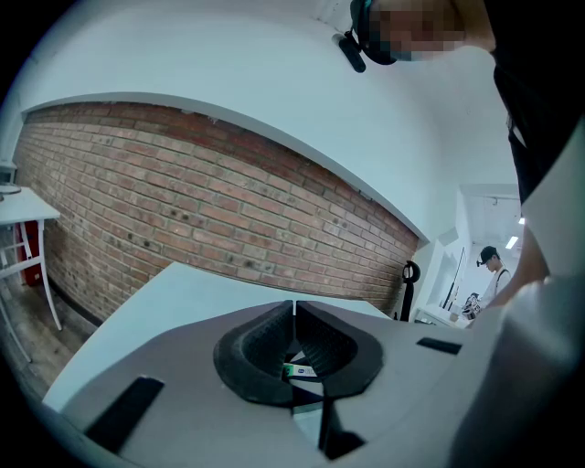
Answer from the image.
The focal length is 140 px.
**Tell me if the point at [320, 260] is beyond 1000 mm from the camera. Reply YES or NO.**
NO

**Need the farther of the point at [234, 236] and the point at [289, 239] from the camera. Answer in a sentence.**
The point at [289, 239] is further away.

**Between the point at [347, 197] and the point at [180, 247], which is further from where the shot was taken? Answer in a sentence.**
I think the point at [347, 197].

**Measure the straight-line distance from the point at [411, 180] to the point at [320, 260]. I need it in mm. Tell me briefly.**
890 mm

**Report the depth value at the point at [335, 117]. I need it in mm. Answer in a sentence.**
The point at [335, 117] sits about 524 mm away.

**So how far is the point at [289, 239] from the point at [234, 236]? I need it in mm. Tell me briefly.**
About 260 mm apart.

**Work out how far the point at [411, 180] is from the camera's viewpoint. I need it in mm. Tell me briefly.**
785 mm or so.

**Next, the distance between the point at [347, 197] and the point at [335, 117]. I need it in mm. Tell me briefly.**
About 435 mm, straight-line.

